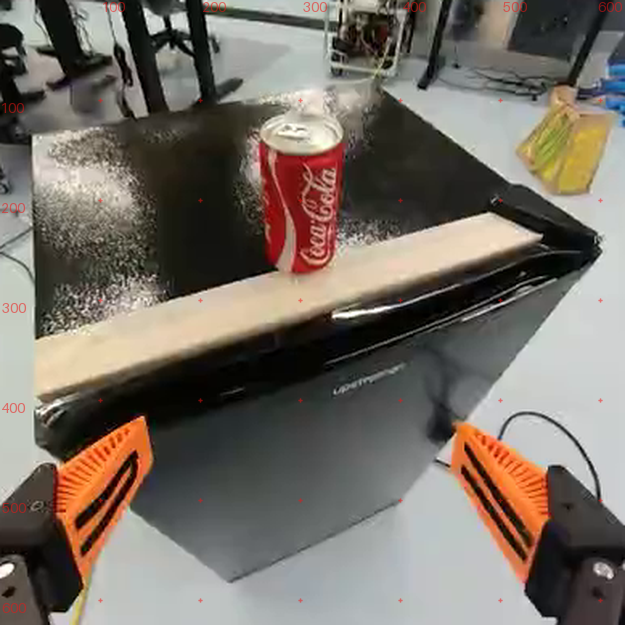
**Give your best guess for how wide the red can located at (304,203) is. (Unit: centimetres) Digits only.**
5.6

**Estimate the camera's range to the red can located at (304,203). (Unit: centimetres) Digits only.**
26.1

